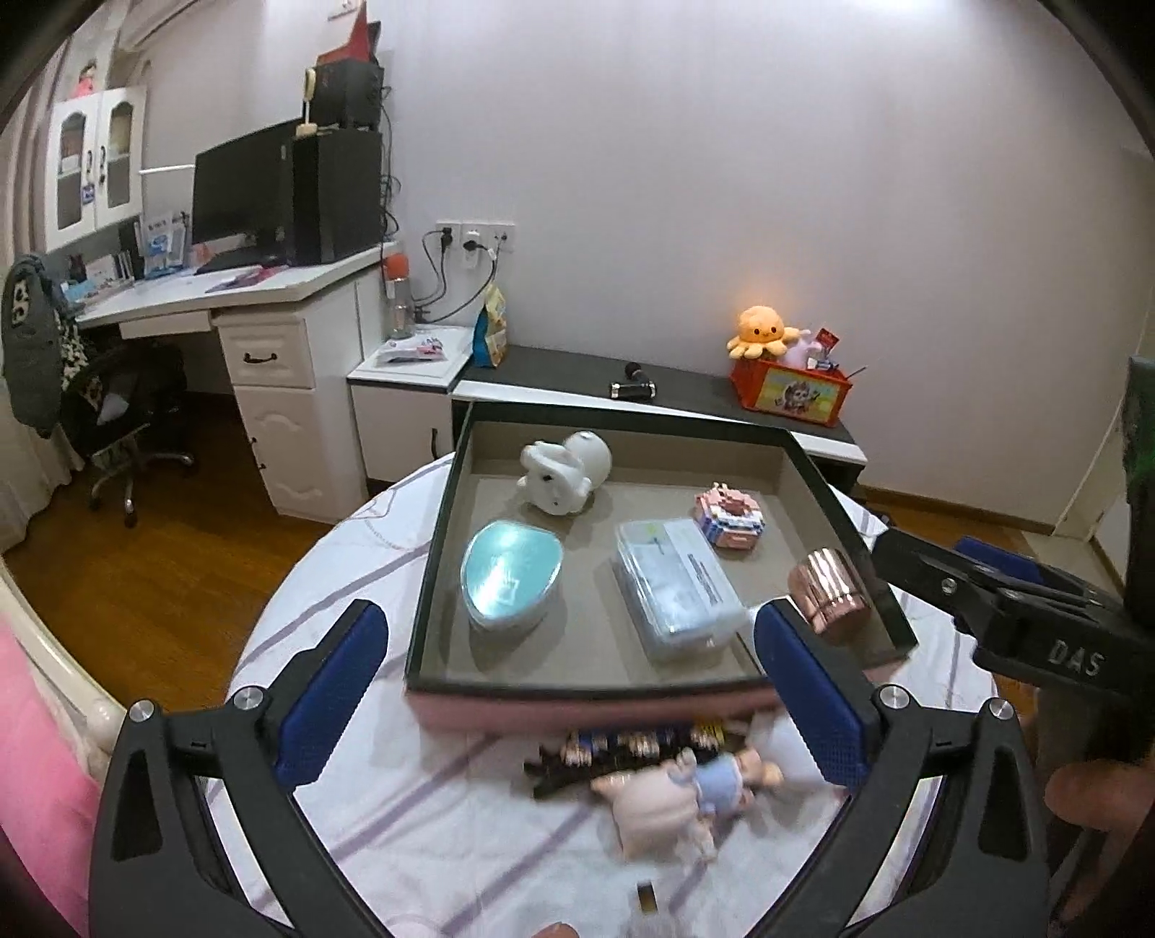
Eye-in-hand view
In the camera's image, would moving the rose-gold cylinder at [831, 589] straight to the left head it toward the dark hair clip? Yes.
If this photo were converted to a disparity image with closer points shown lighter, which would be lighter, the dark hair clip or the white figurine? The dark hair clip.
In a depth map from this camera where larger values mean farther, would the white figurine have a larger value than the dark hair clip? Yes.
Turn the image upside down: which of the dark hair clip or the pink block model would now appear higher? The dark hair clip.
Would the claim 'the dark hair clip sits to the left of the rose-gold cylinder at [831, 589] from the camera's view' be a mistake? No.
